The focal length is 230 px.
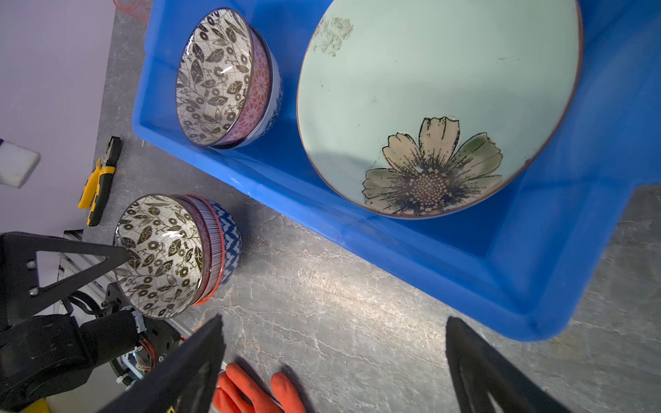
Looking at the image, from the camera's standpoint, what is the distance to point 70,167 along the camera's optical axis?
1.554 ft

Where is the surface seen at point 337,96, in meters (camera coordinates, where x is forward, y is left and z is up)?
(0.214, -0.002, 0.089)

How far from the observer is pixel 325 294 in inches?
10.00

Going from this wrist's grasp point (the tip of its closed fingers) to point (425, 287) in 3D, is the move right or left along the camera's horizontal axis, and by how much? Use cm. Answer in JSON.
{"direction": "right", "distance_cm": 4.9}

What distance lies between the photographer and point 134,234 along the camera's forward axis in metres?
0.26

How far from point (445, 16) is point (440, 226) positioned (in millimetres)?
156

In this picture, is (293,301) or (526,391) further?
(293,301)

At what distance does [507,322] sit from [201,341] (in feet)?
0.43

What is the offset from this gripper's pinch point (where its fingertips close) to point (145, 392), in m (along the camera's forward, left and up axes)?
(-0.030, 0.051, 0.000)

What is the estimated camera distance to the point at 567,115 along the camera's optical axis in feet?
0.46

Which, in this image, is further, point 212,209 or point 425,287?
point 212,209

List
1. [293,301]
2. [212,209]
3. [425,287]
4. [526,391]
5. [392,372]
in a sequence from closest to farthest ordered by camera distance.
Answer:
[526,391]
[425,287]
[392,372]
[212,209]
[293,301]

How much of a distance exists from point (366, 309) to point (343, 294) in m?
0.03

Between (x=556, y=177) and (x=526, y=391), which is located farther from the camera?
(x=556, y=177)

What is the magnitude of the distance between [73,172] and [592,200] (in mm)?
756

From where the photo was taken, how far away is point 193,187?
0.35 metres

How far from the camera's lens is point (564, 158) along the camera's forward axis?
0.417 ft

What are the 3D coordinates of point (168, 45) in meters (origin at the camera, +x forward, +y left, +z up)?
(0.236, 0.169, 0.147)

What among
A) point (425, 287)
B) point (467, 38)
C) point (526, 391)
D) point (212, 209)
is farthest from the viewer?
point (212, 209)

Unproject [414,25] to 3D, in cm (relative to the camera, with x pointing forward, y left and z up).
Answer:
(18.8, -6.4, 13.1)

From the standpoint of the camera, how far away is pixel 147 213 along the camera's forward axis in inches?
10.13

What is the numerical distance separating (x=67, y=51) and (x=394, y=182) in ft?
2.07

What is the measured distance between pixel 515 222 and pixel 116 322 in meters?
0.51

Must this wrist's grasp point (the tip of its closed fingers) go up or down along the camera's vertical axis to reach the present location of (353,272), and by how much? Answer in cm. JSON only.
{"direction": "down", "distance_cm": 2.1}

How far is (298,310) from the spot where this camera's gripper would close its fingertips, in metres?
0.19

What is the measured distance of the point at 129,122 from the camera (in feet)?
1.40

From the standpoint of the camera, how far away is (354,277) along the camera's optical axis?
24.0 cm
